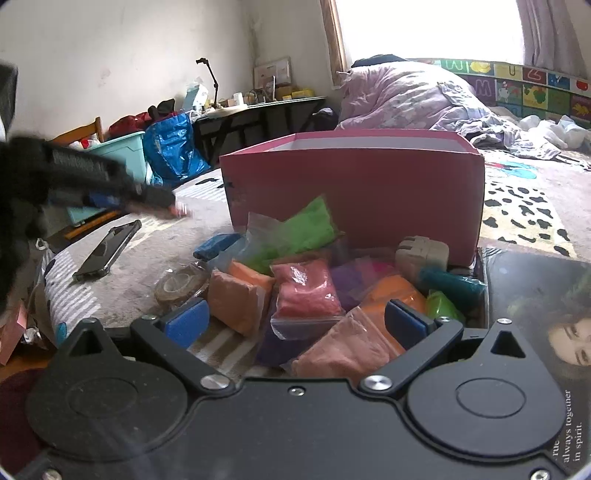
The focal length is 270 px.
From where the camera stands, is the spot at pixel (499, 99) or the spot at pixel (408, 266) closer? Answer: the spot at pixel (408, 266)
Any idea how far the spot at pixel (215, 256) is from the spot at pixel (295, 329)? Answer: 5.6 inches
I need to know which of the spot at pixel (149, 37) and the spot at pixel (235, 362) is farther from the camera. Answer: the spot at pixel (149, 37)
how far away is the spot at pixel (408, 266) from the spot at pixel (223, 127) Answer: 51.5 inches
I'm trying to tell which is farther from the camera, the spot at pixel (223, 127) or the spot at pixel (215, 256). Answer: the spot at pixel (223, 127)
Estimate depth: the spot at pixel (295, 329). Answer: 6.5 inches
